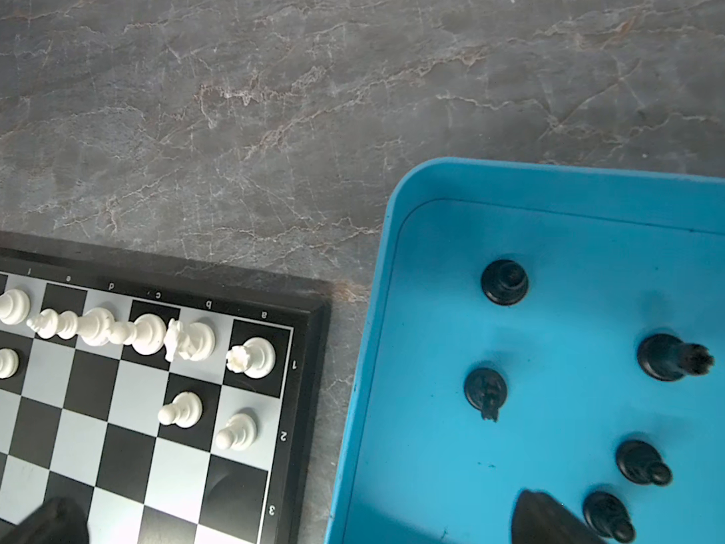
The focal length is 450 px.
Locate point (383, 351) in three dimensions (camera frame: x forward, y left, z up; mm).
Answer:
(221, -8, -36)

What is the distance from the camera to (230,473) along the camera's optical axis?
0.212 m

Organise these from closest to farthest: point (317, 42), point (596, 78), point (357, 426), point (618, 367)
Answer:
1. point (357, 426)
2. point (618, 367)
3. point (596, 78)
4. point (317, 42)

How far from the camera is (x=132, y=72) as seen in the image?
0.897 feet

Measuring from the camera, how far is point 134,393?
22.5 cm

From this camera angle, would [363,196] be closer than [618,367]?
No

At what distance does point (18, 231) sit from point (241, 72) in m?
0.183

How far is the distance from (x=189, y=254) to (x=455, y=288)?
14.7 cm

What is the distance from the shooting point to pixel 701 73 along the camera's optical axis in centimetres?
22.2

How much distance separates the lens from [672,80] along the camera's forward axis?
0.223 m

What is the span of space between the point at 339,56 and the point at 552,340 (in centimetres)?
17.5

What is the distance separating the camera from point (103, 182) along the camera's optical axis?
0.872ft

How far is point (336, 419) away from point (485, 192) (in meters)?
0.122

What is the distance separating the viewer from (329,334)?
0.753ft

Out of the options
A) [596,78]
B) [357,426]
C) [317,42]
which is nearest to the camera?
[357,426]

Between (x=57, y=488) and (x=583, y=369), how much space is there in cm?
26.8

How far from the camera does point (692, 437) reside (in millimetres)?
201

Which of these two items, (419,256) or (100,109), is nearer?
(419,256)

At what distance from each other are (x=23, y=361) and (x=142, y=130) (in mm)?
149

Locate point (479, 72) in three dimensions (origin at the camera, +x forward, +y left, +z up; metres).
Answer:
(0.237, -0.057, 0.095)

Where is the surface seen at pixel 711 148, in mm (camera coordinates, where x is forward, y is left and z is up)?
(217, -148, 51)

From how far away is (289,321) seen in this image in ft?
0.712

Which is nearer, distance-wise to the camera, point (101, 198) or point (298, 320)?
point (298, 320)
